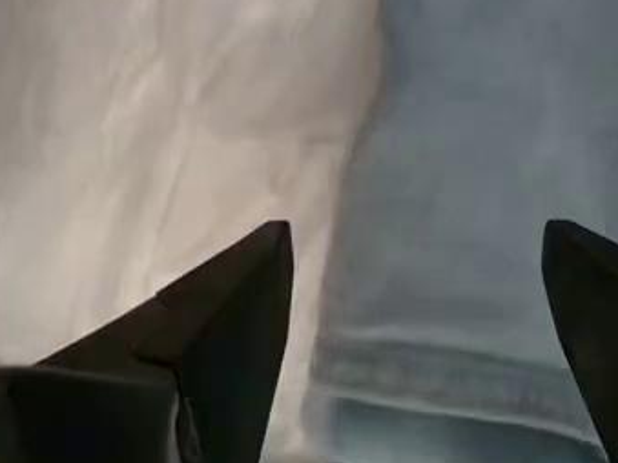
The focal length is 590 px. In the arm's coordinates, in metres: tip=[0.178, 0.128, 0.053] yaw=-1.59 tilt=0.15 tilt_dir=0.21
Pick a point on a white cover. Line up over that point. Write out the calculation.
White cover: at (48, 88)
Where the gripper would land: (406, 174)
Error right in the image ≈ -0.099 m
Error up in the image ≈ 0.024 m
Image right, in the arm's axes = (cos(yaw), sin(yaw)) = (cos(-1.59), sin(-1.59)) = (-0.019, -1.000)
Image up, in the arm's axes = (-sin(yaw), cos(yaw)) = (1.000, -0.019)
Move = error right × image right + error up × image up = -0.099 × (-0.019, -1.000) + 0.024 × (1.000, -0.019) = (0.026, 0.099) m
Target = tip + move = (0.178, 0.128) + (0.026, 0.099) = (0.204, 0.227) m
Length of the move = √(0.026² + 0.099²) = 0.102 m
Lined up before the move (within 0.02 m)? 0.102 ≥ 0.02, so no
